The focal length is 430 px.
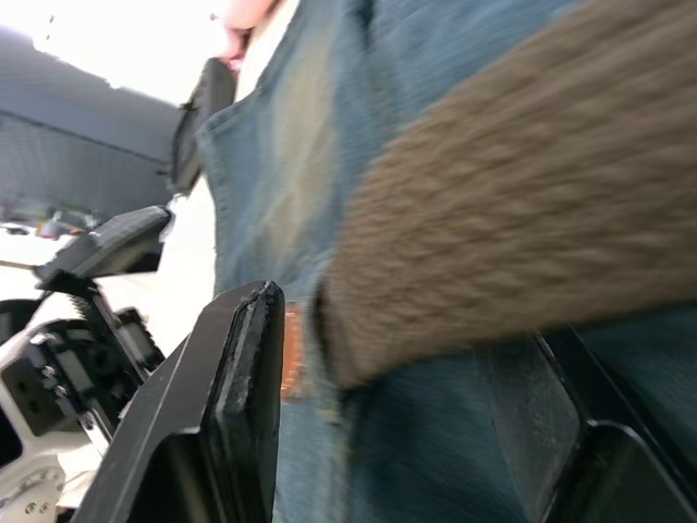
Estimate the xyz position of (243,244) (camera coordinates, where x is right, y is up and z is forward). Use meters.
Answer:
(-0.071, 0.009, 0.287)

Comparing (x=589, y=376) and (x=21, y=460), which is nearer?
(x=589, y=376)

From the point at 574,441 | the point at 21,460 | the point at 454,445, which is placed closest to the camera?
the point at 574,441

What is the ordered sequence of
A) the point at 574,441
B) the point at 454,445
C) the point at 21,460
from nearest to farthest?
the point at 574,441 → the point at 454,445 → the point at 21,460

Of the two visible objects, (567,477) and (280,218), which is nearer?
(567,477)

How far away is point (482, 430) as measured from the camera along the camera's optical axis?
0.09m

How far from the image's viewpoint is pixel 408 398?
0.10 m

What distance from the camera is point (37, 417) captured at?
175 mm

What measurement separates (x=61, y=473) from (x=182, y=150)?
1.772ft

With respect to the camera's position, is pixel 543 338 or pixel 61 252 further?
pixel 61 252

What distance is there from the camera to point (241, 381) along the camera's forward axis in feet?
0.20

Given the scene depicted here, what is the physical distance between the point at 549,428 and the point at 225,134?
345 mm

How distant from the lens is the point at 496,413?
0.251 feet

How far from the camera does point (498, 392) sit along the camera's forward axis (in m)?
0.07

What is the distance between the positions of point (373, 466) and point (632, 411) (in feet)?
0.21

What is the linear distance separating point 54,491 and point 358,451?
0.681 feet

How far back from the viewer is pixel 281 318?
81 mm

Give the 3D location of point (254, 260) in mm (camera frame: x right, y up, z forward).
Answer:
(-57, -2, 260)

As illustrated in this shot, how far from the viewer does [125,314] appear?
206mm

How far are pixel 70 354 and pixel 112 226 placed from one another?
0.06m

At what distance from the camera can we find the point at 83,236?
18.8 centimetres

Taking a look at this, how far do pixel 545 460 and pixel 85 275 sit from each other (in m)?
0.19

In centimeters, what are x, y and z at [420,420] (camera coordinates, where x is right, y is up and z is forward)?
(1.6, -3.7, 9.7)
